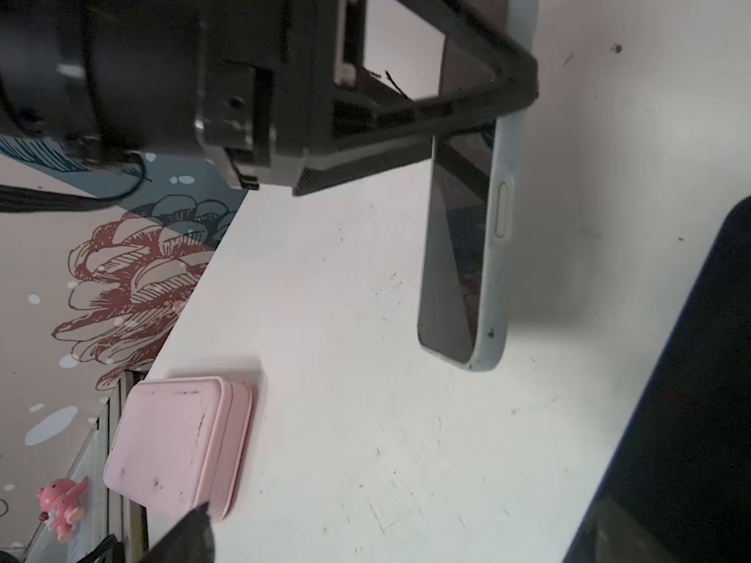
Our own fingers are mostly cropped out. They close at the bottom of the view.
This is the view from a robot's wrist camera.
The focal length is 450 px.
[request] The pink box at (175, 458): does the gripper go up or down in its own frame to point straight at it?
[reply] Down
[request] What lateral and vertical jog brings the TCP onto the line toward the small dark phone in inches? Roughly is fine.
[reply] Right: 1 inch, up: 2 inches
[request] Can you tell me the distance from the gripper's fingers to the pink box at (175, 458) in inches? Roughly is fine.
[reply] ~11 inches
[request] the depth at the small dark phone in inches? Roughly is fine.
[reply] ~6 inches
